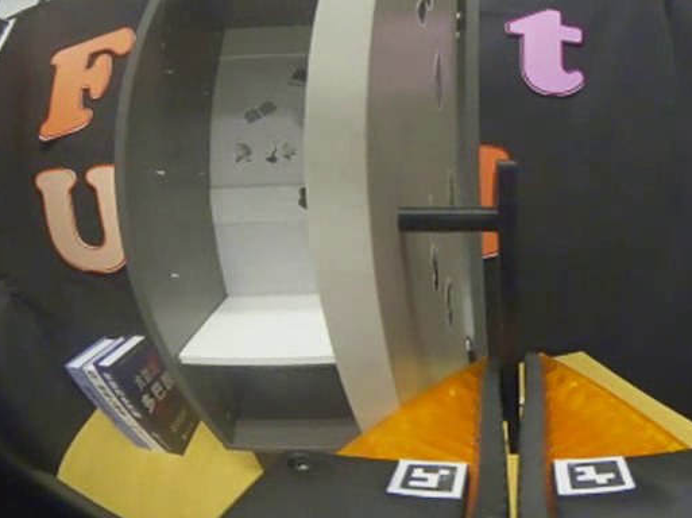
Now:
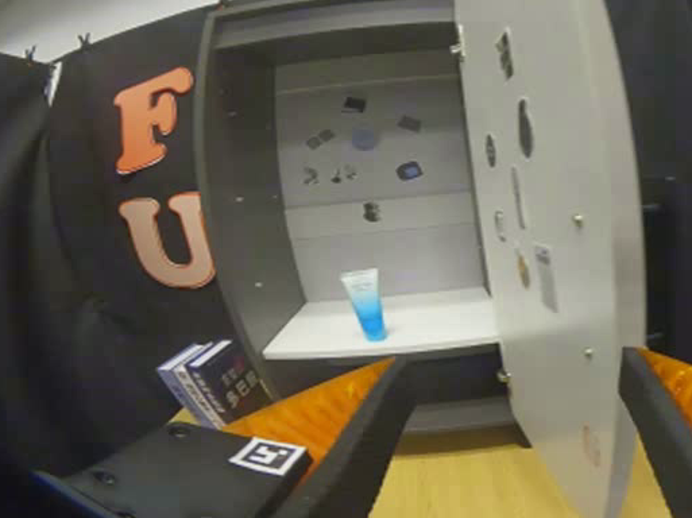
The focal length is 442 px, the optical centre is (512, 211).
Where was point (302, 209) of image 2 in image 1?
[230, 190]
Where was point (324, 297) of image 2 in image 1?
[246, 292]
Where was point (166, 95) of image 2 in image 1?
[104, 56]
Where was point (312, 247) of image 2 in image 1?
[237, 234]
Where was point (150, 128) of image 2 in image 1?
[80, 91]
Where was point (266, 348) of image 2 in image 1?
[183, 348]
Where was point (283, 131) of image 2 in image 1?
[221, 101]
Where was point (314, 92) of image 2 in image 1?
[262, 60]
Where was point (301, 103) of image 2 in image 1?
[245, 71]
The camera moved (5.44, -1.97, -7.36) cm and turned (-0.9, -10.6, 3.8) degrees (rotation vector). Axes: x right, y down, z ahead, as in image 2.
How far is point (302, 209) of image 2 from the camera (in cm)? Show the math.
In image 1: (230, 190)
Lens distortion: too large to triangulate
Depth by eye ~ 78.7 cm
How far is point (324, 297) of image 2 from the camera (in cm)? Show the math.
In image 1: (246, 292)
Lens distortion: too large to triangulate
Depth by eye ~ 81.1 cm
